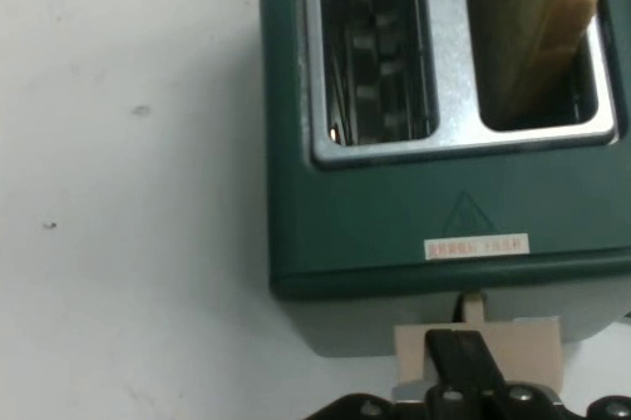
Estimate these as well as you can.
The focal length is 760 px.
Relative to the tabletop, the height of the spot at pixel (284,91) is 16.4 centimeters.
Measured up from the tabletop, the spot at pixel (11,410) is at 0.0 centimeters.
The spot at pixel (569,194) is 16.7 centimeters above the tabletop.
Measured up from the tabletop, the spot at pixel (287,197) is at 16.5 centimeters.
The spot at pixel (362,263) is 16.6 centimeters above the tabletop.
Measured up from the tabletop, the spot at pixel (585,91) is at 16.1 centimeters.
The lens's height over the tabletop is 38.9 centimeters.
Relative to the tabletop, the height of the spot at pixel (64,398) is 0.0 centimeters.
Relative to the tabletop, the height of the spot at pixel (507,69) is 14.6 centimeters.
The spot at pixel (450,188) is 16.8 centimeters above the tabletop.
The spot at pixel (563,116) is 14.4 centimeters above the tabletop.
